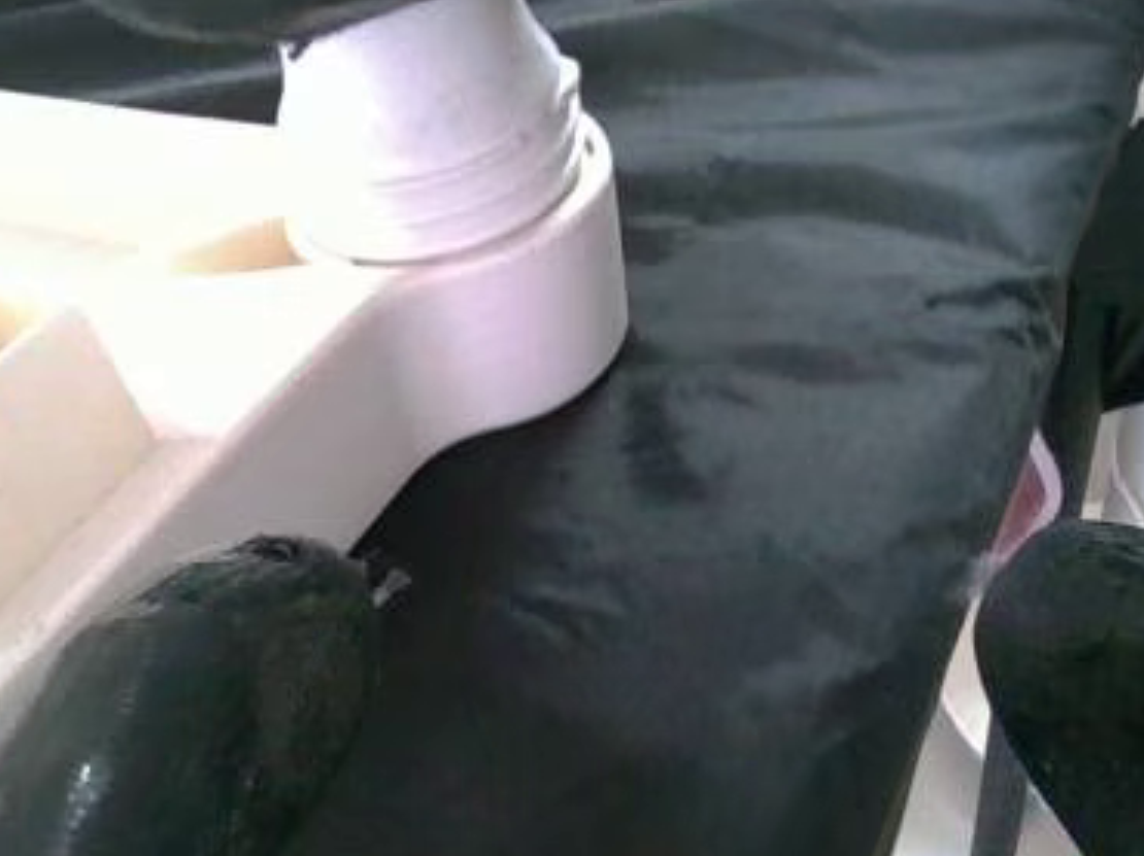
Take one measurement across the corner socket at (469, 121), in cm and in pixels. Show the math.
Physical size ≈ 4.8 cm
Edges: (285, 177), (578, 89)
Apparent size = sqrt((578 - 285)^2 + (177 - 89)^2) = 306 px
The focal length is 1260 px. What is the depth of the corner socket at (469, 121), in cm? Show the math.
Distance from the camera = focal length * physical size / apparent size = 1260 * 4.8 / 306 = 19.8 cm
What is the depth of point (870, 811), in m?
0.158
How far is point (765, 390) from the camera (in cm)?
21.9
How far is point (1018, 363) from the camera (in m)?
0.215
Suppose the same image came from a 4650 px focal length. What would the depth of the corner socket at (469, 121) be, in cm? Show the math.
Distance from the camera = focal length * physical size / apparent size = 4650 * 4.8 / 306 = 72.9 cm
